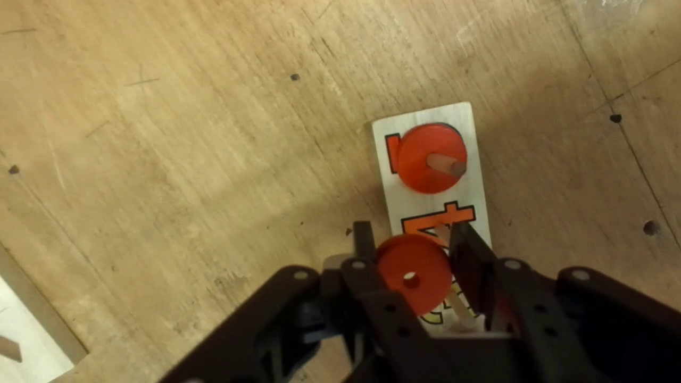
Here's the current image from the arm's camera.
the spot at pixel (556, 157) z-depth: 222 mm.
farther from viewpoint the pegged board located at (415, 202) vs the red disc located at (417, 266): The pegged board.
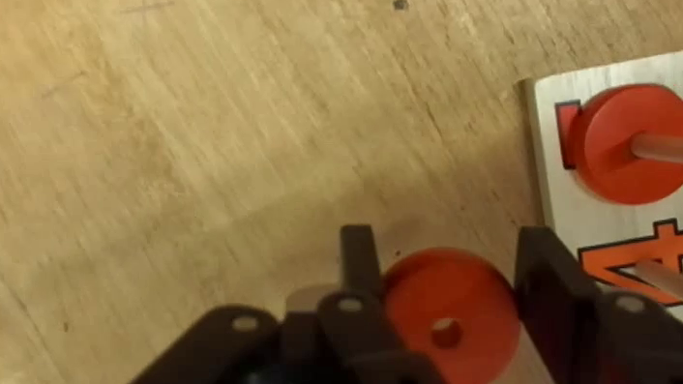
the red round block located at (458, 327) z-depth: 162 mm.
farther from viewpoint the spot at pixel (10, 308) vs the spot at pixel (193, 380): The spot at pixel (10, 308).
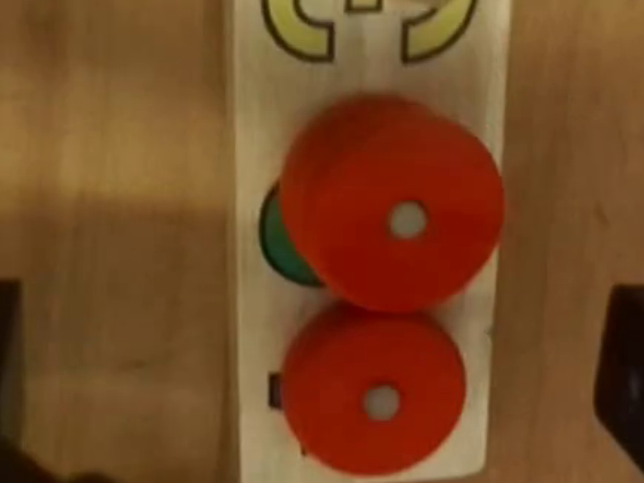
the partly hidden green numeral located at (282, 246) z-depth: 217 mm.
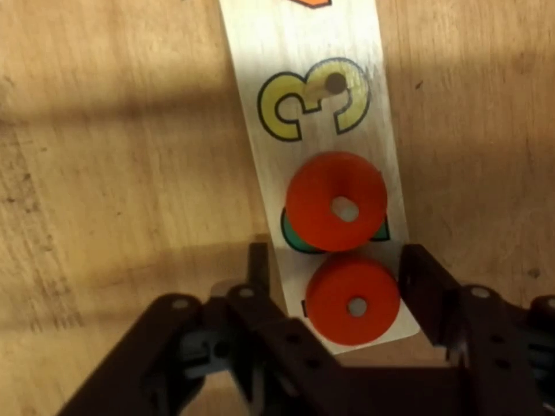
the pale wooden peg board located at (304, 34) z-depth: 158 mm.
